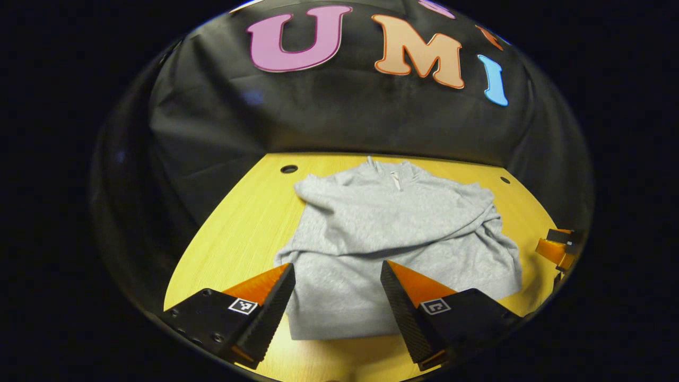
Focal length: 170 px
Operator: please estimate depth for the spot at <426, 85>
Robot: That's 383 millimeters.
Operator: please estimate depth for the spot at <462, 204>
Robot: That's 295 millimeters.
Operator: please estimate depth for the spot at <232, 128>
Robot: That's 461 millimeters.
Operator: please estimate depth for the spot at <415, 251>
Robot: That's 238 millimeters.
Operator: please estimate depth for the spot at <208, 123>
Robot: That's 414 millimeters.
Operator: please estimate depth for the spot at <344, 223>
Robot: That's 248 millimeters.
